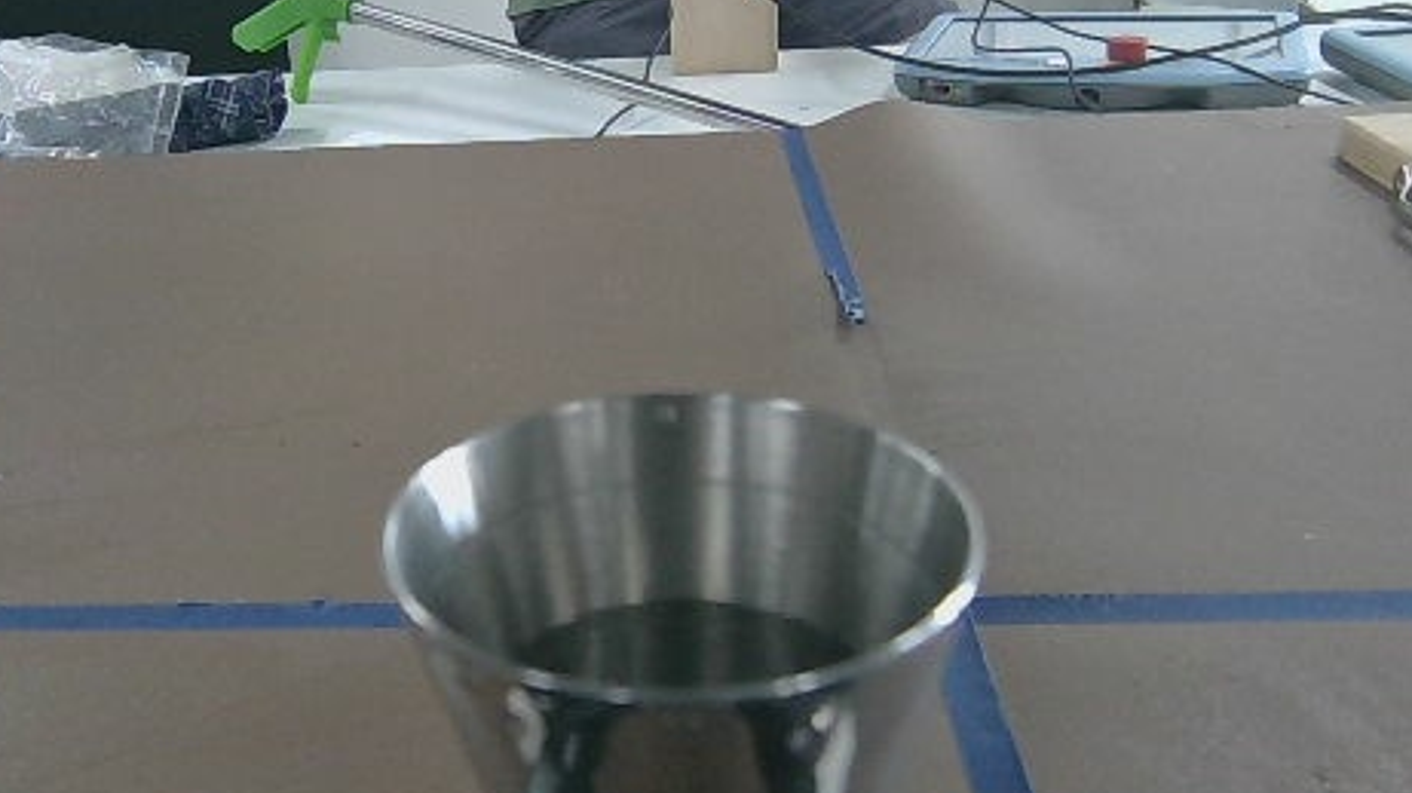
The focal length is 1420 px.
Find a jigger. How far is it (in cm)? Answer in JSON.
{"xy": [684, 604], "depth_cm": 13.7}
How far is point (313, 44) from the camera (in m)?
1.251
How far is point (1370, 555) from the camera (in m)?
0.308
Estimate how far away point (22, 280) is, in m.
0.543
